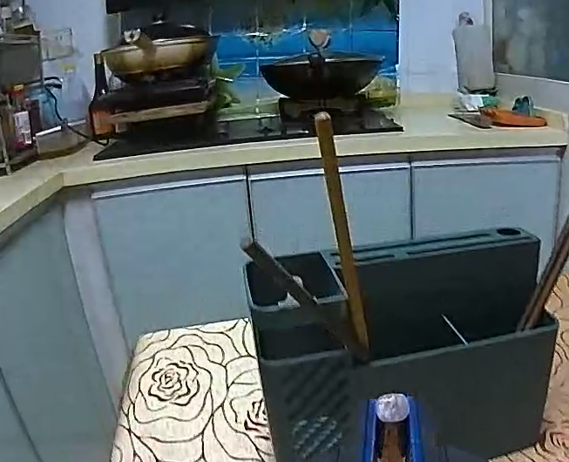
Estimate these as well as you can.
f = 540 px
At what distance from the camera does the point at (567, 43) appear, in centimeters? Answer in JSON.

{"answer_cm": 111}

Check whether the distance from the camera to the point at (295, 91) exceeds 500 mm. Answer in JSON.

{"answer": true}

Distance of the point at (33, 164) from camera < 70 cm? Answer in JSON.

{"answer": false}

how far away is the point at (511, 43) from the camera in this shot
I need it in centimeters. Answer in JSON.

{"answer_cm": 144}

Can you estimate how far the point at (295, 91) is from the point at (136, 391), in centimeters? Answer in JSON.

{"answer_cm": 99}

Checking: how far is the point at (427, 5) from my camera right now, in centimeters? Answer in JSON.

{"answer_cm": 157}

